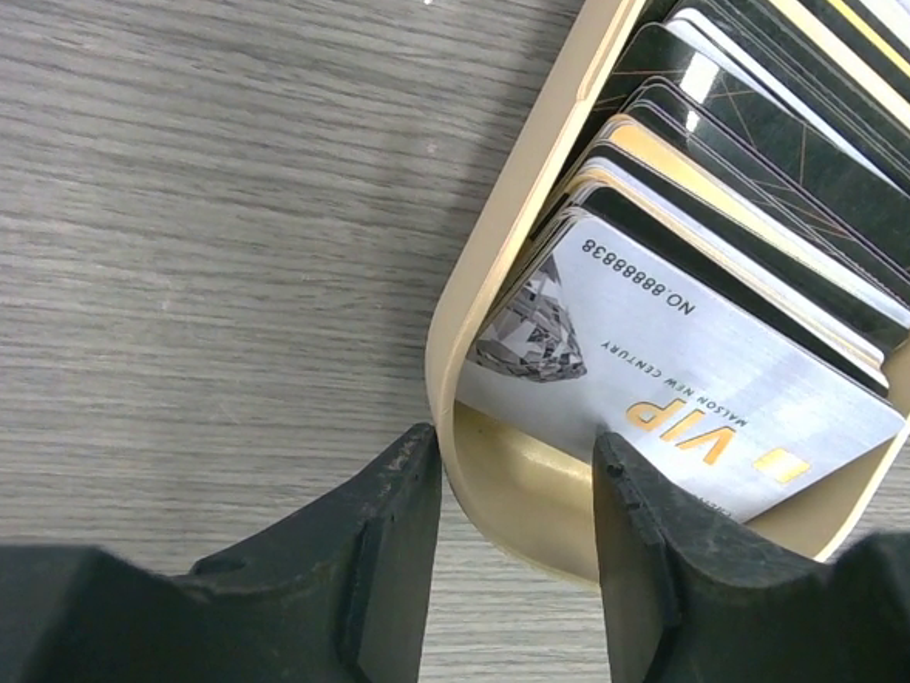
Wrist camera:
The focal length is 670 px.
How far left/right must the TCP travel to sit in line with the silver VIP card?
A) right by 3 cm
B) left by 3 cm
A
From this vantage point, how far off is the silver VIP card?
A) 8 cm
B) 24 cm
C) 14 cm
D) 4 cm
C
